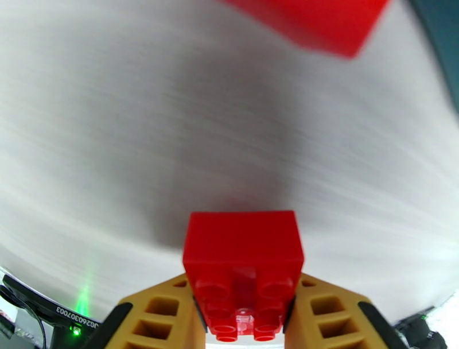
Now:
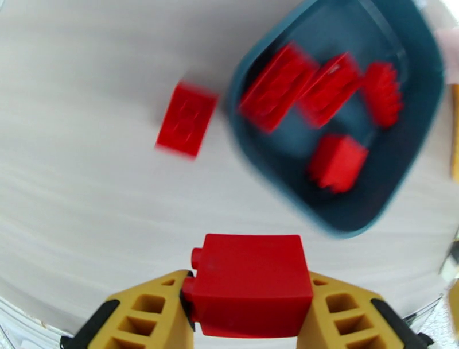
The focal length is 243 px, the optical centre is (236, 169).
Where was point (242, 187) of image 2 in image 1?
[400, 15]
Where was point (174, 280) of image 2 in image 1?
on the gripper
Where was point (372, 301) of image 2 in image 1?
on the gripper
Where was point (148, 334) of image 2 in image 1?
on the gripper
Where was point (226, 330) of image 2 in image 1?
on the gripper
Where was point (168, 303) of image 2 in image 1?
on the gripper
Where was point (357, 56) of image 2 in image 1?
out of view
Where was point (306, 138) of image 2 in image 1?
out of view
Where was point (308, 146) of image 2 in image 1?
out of view
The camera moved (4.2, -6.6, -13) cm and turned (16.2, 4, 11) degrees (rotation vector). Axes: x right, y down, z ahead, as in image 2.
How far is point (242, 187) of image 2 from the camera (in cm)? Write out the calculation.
In image 1: (400, 15)
Lens distortion: too large to triangulate
Depth by eye ≈ 20.8 cm
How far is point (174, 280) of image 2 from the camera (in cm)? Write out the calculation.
In image 1: it moves with the camera, so can't triangulate
Depth by eye ≈ 7.8 cm
